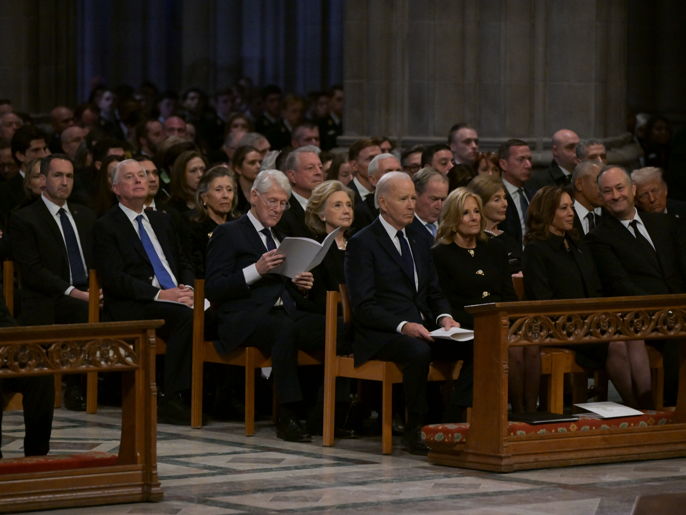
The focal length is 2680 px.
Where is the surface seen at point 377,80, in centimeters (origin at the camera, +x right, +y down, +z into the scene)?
(32, -164, 2489)

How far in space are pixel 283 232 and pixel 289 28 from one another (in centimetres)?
3433

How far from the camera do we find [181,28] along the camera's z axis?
54636 mm

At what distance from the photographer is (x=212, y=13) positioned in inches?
1970

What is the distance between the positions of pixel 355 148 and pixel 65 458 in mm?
8547

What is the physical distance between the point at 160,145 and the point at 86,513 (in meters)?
11.0

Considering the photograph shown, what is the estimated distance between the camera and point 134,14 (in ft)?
177

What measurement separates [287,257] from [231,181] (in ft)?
6.94

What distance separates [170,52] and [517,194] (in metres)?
34.9

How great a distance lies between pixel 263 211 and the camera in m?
16.0

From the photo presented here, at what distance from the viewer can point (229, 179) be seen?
1738 centimetres

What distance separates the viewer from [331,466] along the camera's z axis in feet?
44.7

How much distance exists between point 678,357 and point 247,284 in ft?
8.59

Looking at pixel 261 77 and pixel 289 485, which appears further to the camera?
pixel 261 77

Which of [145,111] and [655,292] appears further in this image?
[145,111]

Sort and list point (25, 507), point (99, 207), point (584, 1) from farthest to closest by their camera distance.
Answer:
point (584, 1) → point (99, 207) → point (25, 507)

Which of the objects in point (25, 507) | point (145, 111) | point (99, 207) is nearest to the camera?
point (25, 507)

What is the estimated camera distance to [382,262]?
589 inches

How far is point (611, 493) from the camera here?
12.2 m

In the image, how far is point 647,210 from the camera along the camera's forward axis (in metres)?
17.6

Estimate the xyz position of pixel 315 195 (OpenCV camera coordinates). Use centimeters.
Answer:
(-17, -38, 1633)

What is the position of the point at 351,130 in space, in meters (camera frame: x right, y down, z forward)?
(0.08, -1.19, 25.14)

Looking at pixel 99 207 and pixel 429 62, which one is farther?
pixel 429 62
